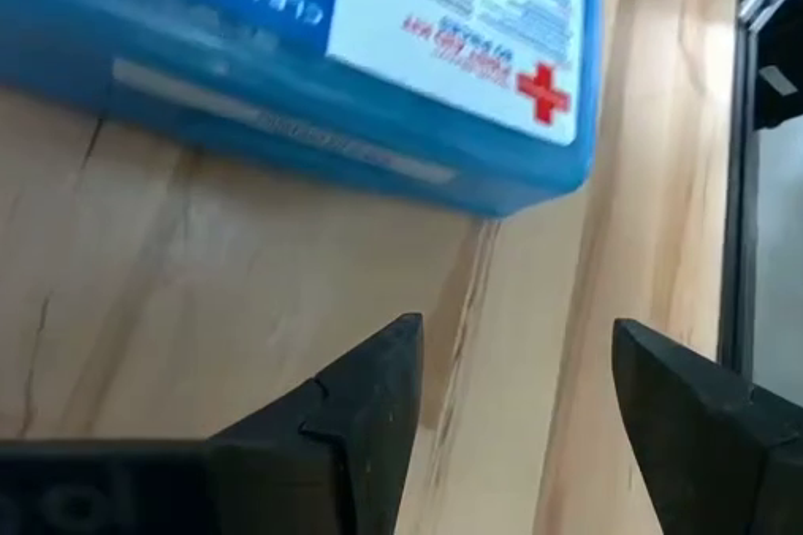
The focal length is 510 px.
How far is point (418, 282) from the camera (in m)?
0.156
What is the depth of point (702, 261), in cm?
24.3
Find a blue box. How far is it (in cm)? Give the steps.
Pixel: (396, 78)
Edge pixels: (30, 91), (597, 91)
Span in pixels = 597 - 30 = 567 px
True span ≈ 13.8 cm
Depth = focal length * true span / span in pixels = 510 * 13.8 / 567 = 12.4 cm
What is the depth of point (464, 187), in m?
0.143
